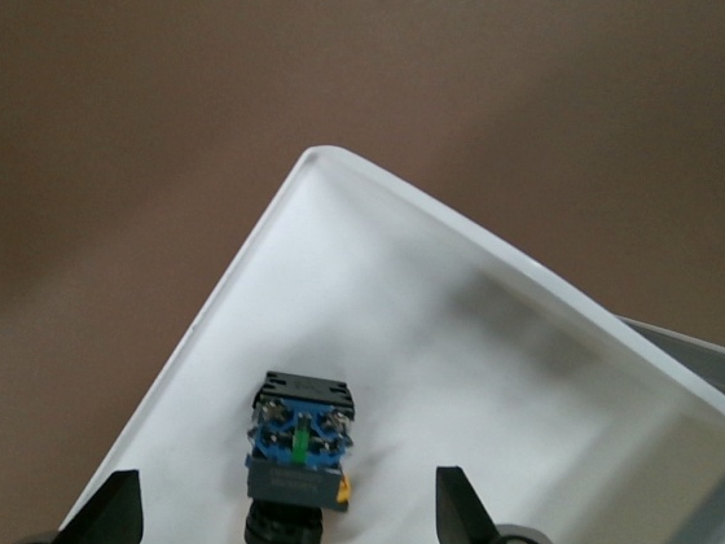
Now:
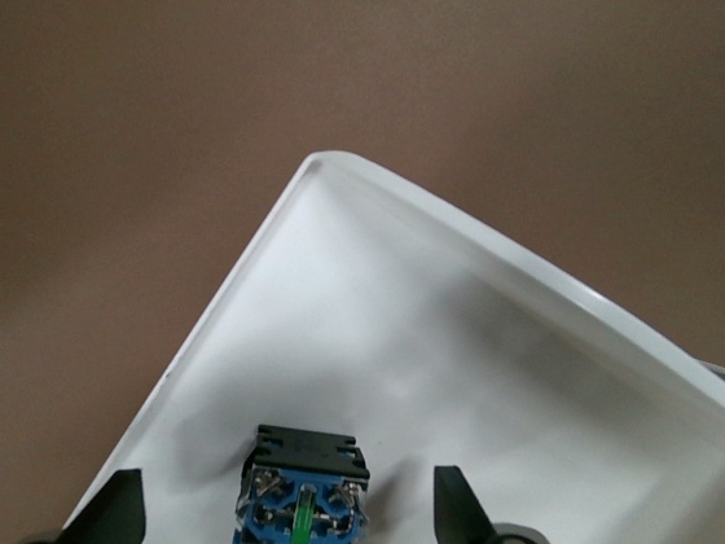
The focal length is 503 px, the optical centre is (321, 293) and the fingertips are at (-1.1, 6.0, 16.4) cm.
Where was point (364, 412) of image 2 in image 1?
[356, 364]
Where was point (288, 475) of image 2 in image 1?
[288, 404]
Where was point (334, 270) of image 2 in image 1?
[333, 250]
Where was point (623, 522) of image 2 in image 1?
[577, 460]
